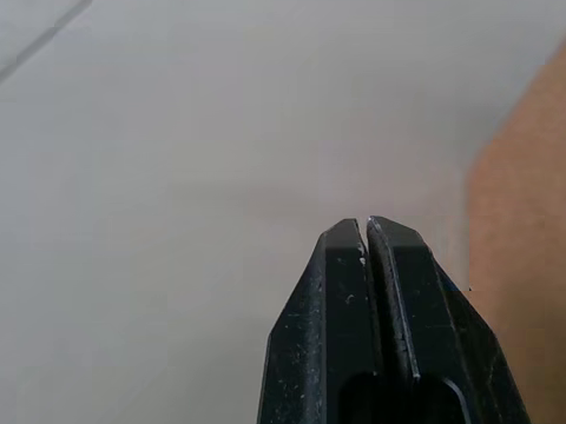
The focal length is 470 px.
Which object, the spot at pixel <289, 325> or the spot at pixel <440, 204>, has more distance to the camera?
The spot at pixel <440, 204>
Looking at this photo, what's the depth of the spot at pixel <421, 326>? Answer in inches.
About 2.4 in
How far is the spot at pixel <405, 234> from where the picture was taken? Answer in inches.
About 3.0 in
